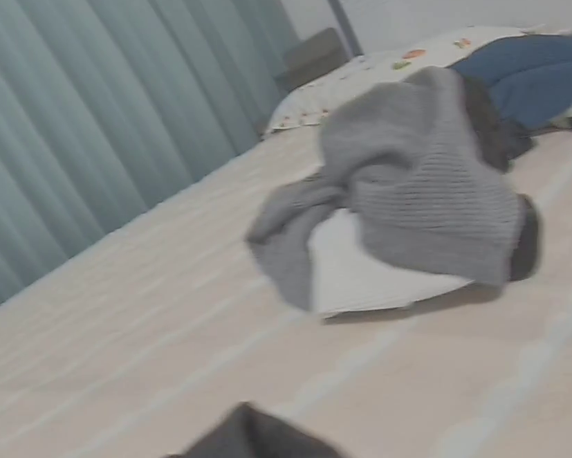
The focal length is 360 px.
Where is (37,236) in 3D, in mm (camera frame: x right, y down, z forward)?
(-885, -4, 1096)

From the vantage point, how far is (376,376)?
0.185 metres

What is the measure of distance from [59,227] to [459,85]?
1.276 m

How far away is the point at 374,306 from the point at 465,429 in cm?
9.0

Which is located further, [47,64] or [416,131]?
[47,64]

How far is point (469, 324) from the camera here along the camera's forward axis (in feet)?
0.642

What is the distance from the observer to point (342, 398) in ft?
0.584

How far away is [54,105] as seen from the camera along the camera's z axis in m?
1.089

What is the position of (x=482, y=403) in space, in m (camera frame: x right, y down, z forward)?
(0.094, 0.072, 0.149)

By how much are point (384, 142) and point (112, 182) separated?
120.0 cm

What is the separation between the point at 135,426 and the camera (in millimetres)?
199

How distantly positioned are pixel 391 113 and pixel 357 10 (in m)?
1.123

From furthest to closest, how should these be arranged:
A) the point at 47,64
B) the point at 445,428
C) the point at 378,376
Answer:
the point at 47,64 > the point at 378,376 > the point at 445,428

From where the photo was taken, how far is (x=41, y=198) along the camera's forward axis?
1.094 metres

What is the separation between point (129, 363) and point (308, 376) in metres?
0.170

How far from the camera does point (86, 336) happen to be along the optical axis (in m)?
0.362

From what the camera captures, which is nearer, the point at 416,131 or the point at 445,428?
the point at 445,428

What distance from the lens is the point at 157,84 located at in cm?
127.0

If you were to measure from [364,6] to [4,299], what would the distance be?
1632mm

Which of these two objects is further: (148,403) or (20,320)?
(20,320)

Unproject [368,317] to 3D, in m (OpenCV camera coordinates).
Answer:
(0.054, 0.054, 0.232)

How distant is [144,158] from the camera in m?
1.271

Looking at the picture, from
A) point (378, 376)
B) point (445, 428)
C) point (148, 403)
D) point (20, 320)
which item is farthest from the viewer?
point (20, 320)
